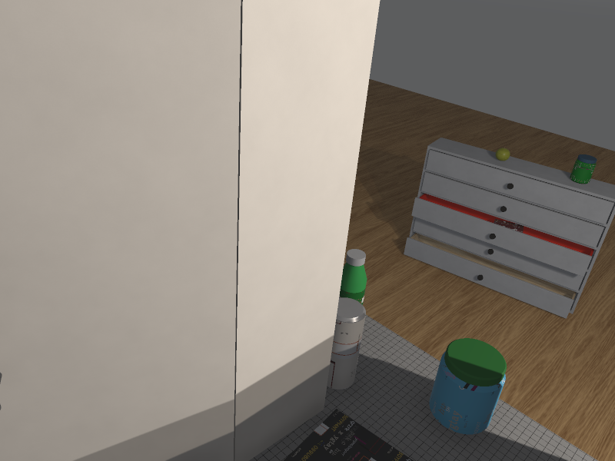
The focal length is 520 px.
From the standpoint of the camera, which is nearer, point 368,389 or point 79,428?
point 79,428

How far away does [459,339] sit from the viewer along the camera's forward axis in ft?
2.379

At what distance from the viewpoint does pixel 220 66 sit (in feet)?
1.268

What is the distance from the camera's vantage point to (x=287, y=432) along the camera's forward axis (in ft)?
2.271

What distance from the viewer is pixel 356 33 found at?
0.469 m

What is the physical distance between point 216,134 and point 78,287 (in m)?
0.174

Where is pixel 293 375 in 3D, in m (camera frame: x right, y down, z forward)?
(-0.017, 0.177, 0.641)

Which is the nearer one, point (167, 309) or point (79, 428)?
point (167, 309)

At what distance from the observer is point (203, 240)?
0.455m

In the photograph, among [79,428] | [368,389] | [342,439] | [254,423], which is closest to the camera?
[79,428]

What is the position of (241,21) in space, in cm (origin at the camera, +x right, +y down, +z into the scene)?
(-4.9, -15.4, 38.6)

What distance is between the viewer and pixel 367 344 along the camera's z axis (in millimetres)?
859

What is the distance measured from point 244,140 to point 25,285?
211 mm

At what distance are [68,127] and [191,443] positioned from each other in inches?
14.67

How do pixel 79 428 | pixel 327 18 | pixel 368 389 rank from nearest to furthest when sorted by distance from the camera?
pixel 327 18
pixel 79 428
pixel 368 389

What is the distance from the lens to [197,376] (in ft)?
1.744

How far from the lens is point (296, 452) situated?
0.652m

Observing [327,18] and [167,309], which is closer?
[327,18]

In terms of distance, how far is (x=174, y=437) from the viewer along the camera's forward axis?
56.5cm

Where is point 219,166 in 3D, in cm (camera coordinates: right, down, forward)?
(-7.1, -5.2, 42.6)

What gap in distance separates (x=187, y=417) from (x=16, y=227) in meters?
0.273

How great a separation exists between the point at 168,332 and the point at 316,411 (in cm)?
31.1

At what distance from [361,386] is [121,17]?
0.604 meters
